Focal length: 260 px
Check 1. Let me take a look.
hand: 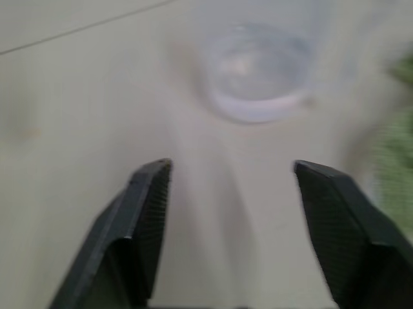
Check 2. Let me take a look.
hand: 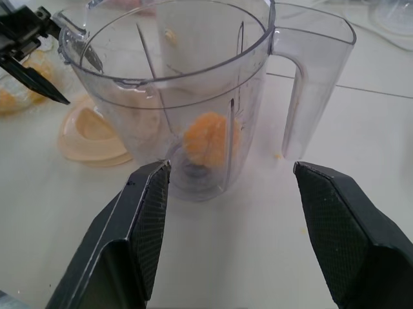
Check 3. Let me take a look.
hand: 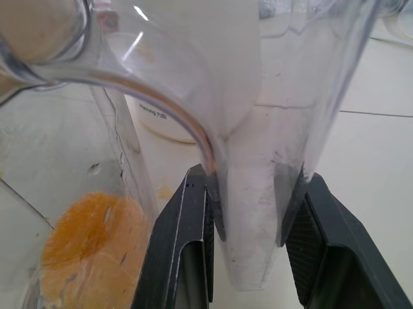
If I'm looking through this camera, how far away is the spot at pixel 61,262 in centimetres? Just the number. 10.1
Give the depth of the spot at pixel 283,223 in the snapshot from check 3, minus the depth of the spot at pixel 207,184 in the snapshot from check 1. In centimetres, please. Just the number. -9.7
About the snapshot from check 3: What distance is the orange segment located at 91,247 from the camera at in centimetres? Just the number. 10.4
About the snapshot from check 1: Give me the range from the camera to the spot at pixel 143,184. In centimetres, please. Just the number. 7.2
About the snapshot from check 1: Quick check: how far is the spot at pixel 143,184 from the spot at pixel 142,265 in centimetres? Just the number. 2.2
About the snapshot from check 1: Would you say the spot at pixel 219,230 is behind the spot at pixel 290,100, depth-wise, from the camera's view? Nope
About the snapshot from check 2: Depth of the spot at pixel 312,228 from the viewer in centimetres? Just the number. 8.4
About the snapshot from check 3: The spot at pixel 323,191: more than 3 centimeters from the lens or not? Yep
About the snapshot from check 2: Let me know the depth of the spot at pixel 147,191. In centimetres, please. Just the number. 6.9
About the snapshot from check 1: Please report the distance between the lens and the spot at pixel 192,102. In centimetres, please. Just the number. 21.5
